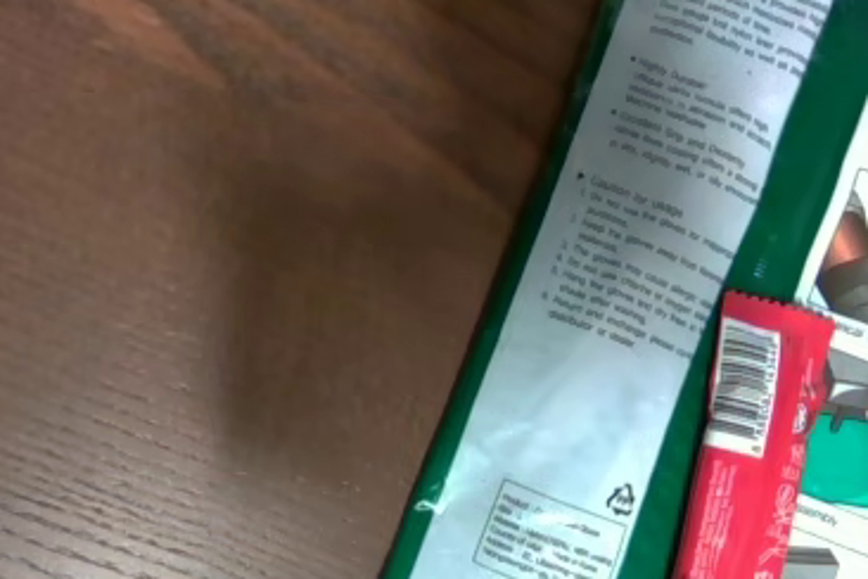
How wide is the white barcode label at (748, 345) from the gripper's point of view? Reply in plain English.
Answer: It's about 0.6 inches across.
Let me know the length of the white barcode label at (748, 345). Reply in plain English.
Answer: 1.3 inches or so.
